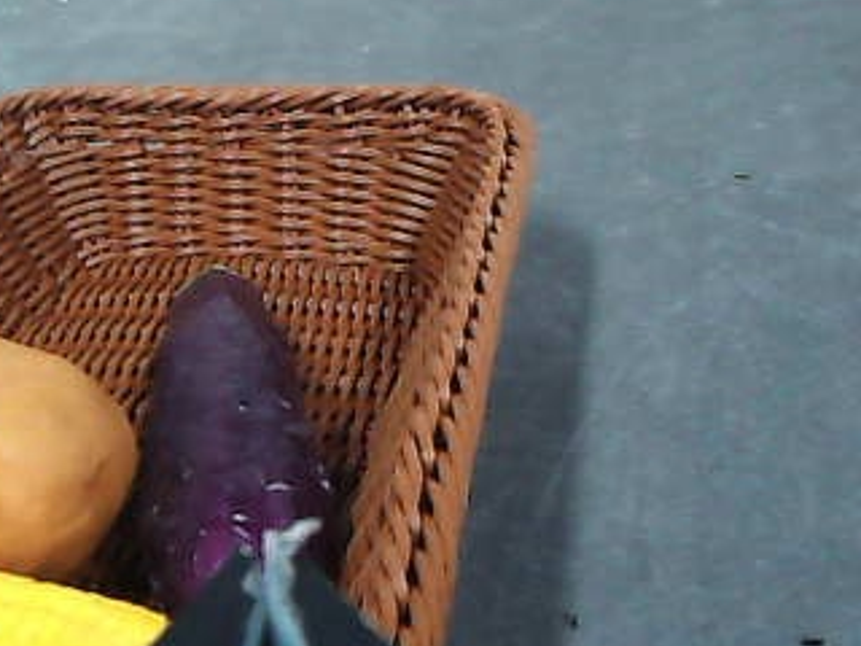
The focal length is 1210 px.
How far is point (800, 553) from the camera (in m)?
0.299
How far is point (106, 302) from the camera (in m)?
0.408
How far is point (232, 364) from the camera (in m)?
0.296
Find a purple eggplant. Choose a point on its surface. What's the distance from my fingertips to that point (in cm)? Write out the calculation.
Where the fingertips would meet: at (281, 574), depth ≈ 13.4 cm
Purple eggplant: at (235, 472), depth ≈ 25.7 cm
Ahead = object depth - fingertip depth = 25.7 - 13.4 = 12.3 cm
Right of the fingertips ≈ -1.0 cm
Down from the fingertips ≈ 0.2 cm
Total distance = √(ahead² + right² + down²) = √(12.3² + (-1.0)² + 0.2²) = 12.3 cm
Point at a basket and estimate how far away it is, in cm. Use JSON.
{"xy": [49, 224], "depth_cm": 42.6}
